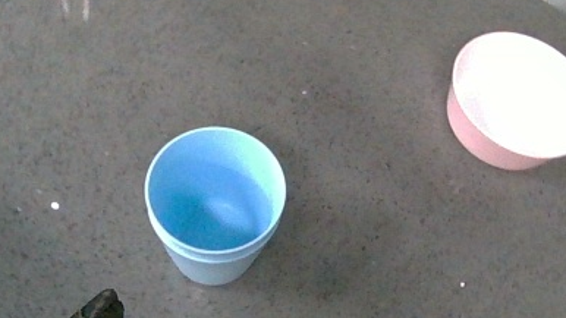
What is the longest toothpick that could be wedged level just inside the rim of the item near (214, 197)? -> Roughly 0.07 metres.
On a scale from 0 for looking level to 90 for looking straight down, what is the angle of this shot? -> Roughly 60°.
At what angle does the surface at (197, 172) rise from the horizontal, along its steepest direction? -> Roughly 81°.
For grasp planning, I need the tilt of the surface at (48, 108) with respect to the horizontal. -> Roughly 0°.
